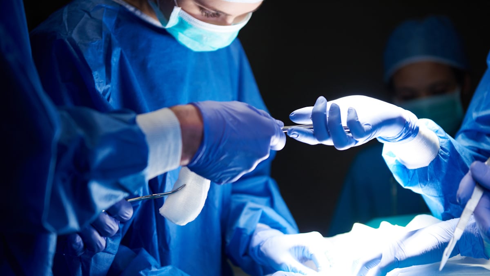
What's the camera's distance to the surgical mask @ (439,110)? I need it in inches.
The depth is 55.8 inches.
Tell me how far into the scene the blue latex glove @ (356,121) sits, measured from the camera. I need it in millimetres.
Estimated at 853 millimetres.
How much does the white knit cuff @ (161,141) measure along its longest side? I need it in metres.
That's around 0.079 metres.
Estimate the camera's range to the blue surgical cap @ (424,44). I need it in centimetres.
I'd say 147.6 centimetres.
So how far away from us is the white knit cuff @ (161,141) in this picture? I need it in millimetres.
The white knit cuff @ (161,141) sits about 749 millimetres away.
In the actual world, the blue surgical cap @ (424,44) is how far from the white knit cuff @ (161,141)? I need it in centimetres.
My estimate is 93.7 centimetres.
